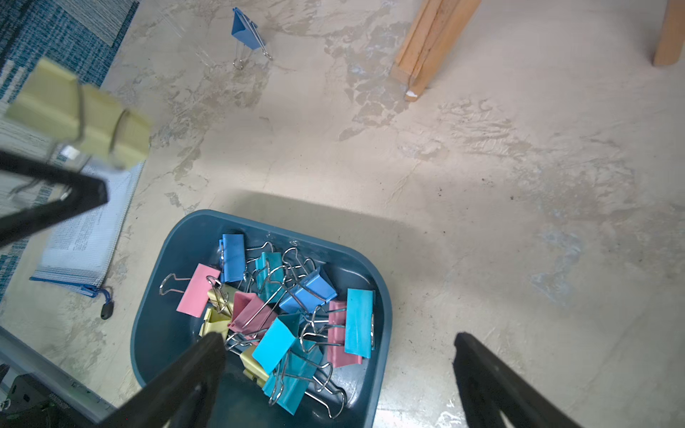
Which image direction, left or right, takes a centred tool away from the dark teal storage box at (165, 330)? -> right
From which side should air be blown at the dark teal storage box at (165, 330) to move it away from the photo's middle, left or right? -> right
